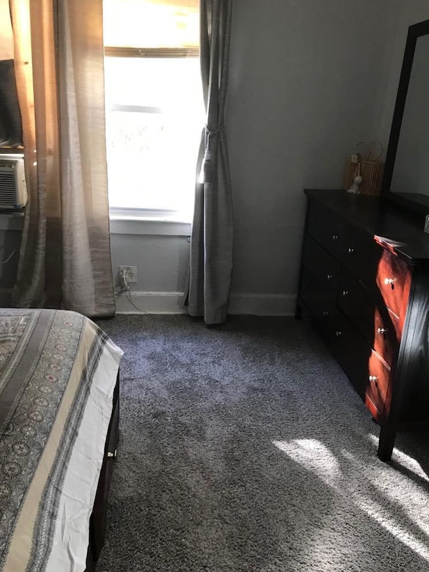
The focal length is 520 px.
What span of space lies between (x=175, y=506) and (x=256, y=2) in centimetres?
251

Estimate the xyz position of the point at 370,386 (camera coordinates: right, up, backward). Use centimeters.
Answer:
(65, -42, -215)

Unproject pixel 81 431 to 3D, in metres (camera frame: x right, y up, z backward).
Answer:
(-0.35, -0.38, -1.35)

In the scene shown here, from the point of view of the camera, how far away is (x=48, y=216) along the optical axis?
294cm

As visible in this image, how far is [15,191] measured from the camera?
283 centimetres

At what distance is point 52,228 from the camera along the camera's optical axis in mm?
2962

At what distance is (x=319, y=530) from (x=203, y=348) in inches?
51.5

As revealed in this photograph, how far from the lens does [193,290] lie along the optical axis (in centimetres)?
309

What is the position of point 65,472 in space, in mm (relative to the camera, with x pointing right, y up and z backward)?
(-342, -427, -1183)

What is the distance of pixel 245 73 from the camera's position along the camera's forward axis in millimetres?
2875

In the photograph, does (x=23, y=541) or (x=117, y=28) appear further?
(x=117, y=28)

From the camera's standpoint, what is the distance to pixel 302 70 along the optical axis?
2908 mm

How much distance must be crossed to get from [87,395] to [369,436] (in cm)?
129

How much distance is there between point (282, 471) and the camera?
6.48ft

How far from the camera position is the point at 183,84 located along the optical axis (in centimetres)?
293

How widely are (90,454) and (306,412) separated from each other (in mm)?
1265

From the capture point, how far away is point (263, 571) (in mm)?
1554

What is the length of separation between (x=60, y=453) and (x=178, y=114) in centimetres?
225

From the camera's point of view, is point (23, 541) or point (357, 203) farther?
point (357, 203)

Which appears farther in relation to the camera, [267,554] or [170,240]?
[170,240]

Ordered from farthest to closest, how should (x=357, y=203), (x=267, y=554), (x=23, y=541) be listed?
(x=357, y=203), (x=267, y=554), (x=23, y=541)

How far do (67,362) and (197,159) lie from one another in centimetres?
171

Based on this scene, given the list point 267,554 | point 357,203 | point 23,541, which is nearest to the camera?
point 23,541
